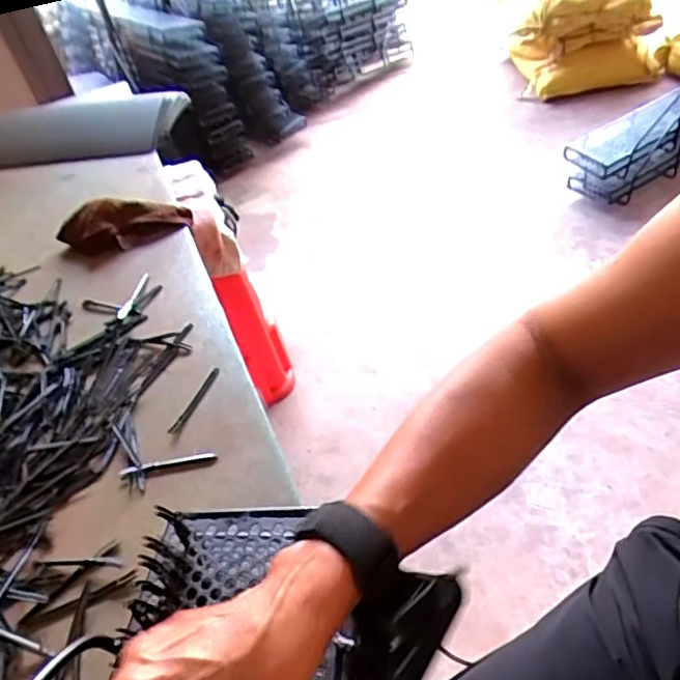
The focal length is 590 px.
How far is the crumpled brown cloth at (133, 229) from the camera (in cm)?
84.2
